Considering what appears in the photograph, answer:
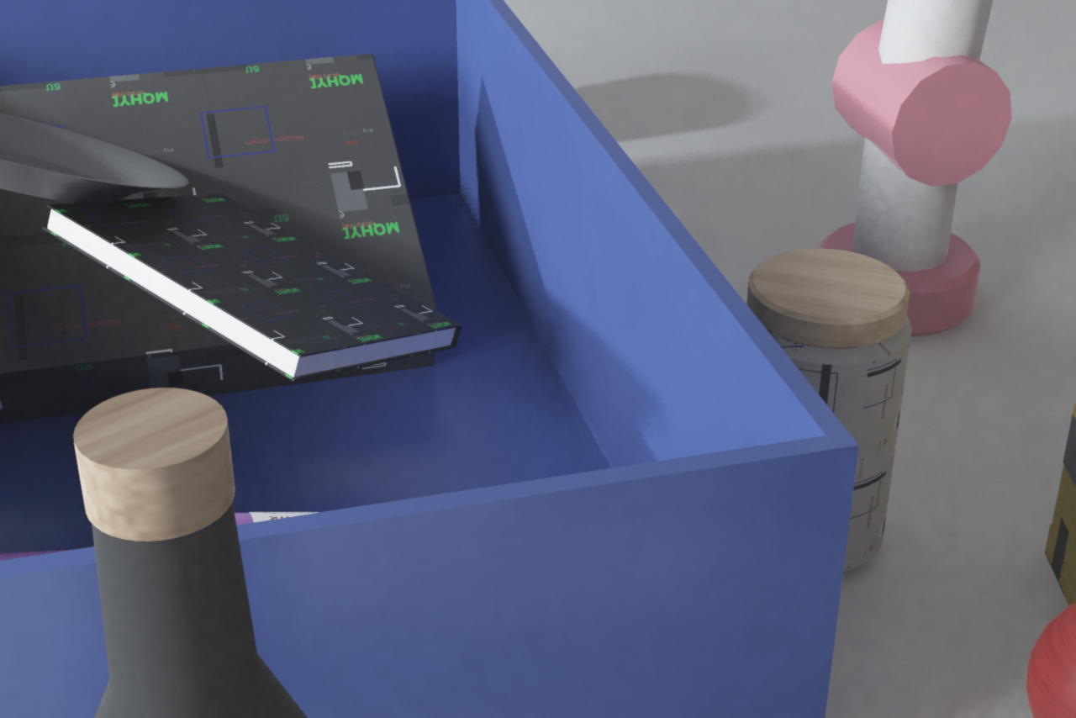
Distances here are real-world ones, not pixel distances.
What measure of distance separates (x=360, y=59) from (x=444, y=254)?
0.452 feet

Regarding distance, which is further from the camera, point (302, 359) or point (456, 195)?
point (456, 195)

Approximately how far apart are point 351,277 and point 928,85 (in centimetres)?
33.1

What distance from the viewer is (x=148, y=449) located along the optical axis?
31.7 centimetres

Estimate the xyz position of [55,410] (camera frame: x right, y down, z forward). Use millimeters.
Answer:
(-260, 28, 877)

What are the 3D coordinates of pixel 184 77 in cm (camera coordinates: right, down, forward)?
(-21.0, -16.7, 96.7)

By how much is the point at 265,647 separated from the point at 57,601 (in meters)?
0.07

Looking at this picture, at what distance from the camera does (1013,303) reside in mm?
1002

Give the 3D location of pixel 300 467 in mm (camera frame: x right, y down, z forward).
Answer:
(-123, 56, 840)

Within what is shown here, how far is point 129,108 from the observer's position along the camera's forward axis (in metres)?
0.95

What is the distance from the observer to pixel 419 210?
3.634 feet

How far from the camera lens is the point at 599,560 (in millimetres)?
552

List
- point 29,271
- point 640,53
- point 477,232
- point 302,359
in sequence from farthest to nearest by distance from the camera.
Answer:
1. point 640,53
2. point 477,232
3. point 29,271
4. point 302,359

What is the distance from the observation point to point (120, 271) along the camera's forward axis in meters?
0.79

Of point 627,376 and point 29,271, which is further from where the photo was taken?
point 29,271

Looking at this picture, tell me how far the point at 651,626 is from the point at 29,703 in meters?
0.21

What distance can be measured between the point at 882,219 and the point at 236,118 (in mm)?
383

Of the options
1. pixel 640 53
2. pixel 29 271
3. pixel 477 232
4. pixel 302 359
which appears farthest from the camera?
pixel 640 53

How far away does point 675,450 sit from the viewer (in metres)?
0.73

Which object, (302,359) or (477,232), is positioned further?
(477,232)

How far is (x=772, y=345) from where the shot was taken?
0.61 m

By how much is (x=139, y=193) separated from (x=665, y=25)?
664 mm

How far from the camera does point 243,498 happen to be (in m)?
0.82
